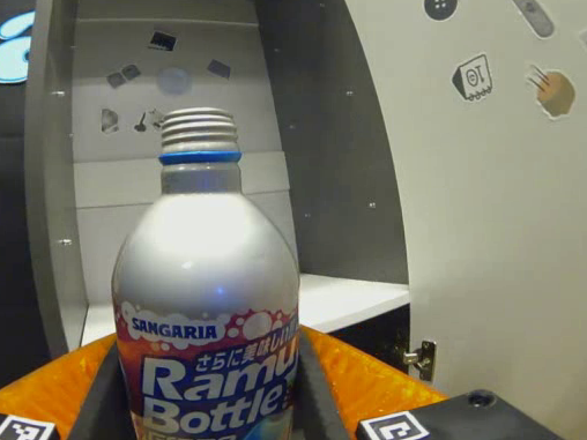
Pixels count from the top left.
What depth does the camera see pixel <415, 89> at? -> 0.340 m
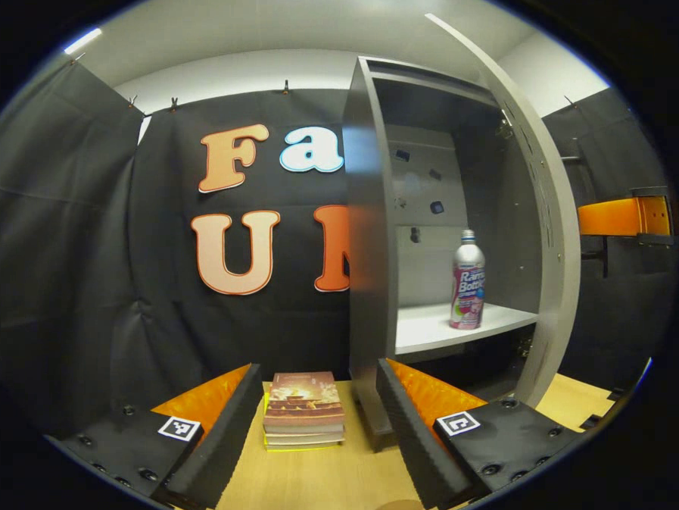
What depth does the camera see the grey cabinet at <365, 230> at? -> 0.458 m
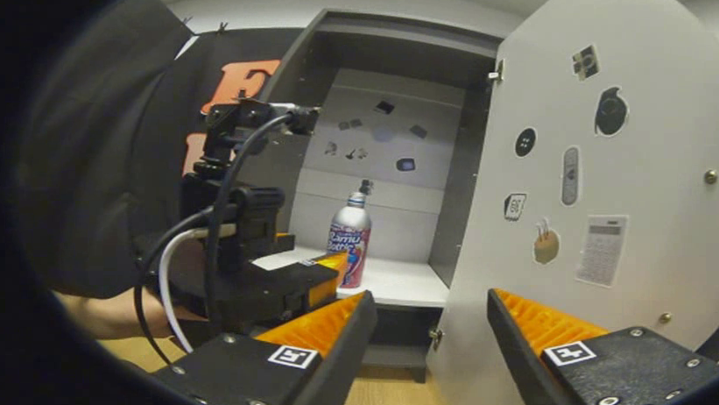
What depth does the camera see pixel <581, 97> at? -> 0.166 m
